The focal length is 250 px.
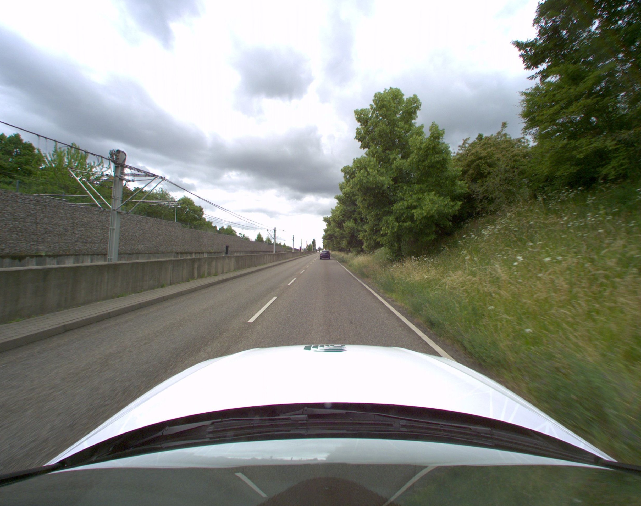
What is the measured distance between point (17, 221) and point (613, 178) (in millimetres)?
25670

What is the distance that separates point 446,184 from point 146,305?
12.9 meters

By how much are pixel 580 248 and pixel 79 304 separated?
1155 cm

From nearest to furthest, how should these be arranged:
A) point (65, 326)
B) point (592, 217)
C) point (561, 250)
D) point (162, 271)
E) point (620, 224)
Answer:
1. point (65, 326)
2. point (561, 250)
3. point (620, 224)
4. point (592, 217)
5. point (162, 271)

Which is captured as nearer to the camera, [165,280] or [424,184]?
[165,280]

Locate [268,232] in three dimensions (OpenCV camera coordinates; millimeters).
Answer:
(-10936, -4267, 53845)

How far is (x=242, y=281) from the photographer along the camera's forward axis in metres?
12.9

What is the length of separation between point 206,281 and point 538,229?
1271cm

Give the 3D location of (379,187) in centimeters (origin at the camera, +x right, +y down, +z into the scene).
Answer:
(282, -308, 1205)

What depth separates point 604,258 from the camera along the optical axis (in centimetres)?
460

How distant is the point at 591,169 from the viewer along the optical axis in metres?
8.82

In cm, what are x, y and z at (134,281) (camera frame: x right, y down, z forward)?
(-596, 90, 818)

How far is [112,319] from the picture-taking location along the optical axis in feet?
19.3

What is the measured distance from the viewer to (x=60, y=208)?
49.8 feet

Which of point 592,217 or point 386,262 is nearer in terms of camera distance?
point 592,217

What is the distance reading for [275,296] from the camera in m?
8.60

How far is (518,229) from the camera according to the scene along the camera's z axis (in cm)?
802

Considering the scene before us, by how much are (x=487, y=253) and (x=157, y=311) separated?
981 centimetres

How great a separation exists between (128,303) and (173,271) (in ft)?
11.6

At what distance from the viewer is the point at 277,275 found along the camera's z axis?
52.6 feet

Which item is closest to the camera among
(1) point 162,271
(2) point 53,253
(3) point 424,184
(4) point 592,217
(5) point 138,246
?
(4) point 592,217

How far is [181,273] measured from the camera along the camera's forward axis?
10.8m

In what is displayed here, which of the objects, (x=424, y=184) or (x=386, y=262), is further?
(x=386, y=262)
